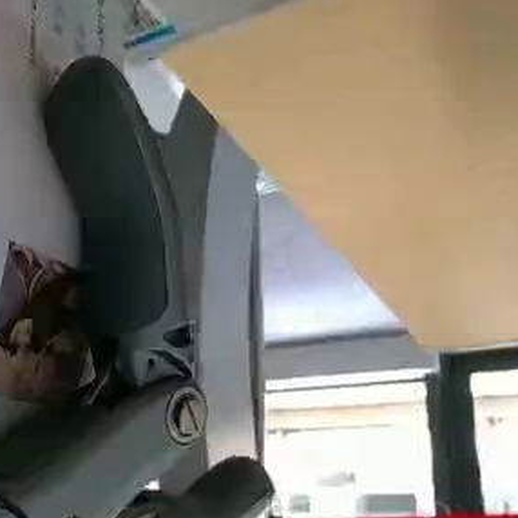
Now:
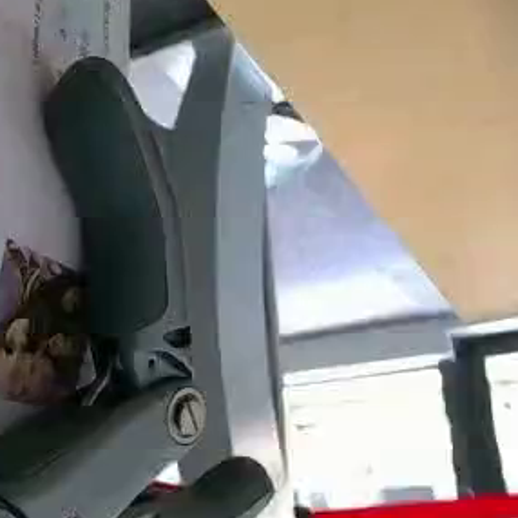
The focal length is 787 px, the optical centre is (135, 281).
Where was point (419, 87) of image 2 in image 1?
[378, 152]
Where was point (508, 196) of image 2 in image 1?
[468, 248]
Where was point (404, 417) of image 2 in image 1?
[392, 426]
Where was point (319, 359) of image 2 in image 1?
[310, 366]
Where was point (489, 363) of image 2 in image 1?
[474, 378]
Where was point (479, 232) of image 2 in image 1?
[442, 278]
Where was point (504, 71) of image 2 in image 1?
[458, 142]
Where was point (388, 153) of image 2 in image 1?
[351, 205]
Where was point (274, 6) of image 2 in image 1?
[236, 76]
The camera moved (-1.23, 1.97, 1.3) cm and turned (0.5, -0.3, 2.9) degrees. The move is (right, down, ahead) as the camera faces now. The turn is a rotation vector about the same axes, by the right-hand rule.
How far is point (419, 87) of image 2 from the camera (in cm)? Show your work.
Same point in image 1: (378, 152)
Lens distortion: small
Corrected for the turn = (378, 152) rotated by (-0.5, 0.3, -2.9) degrees = (375, 147)
Disparity in y = 147 - 87 = 60 px
Pixels from centre = 147 - 281 = -134 px
Depth = (focal length * move down - pixels from centre * move ahead) / disparity = (787 * 1.97 - (-134) * 1.3) / 60 = (1550.39 - (-174.2)) / 60 = 1724.59 / 60 = 28.7 cm
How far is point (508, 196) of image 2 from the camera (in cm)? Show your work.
Same point in image 1: (468, 248)
Lens distortion: small
Corrected for the turn = (468, 248) rotated by (-0.5, 0.3, -2.9) degrees = (471, 238)
Disparity in y = 238 - 196 = 42 px
Pixels from centre = 238 - 281 = -43 px
Depth = (focal length * move down - pixels from centre * move ahead) / disparity = (787 * 1.97 - (-43) * 1.3) / 42 = (1550.39 - (-55.9)) / 42 = 1606.29 / 42 = 38.2 cm
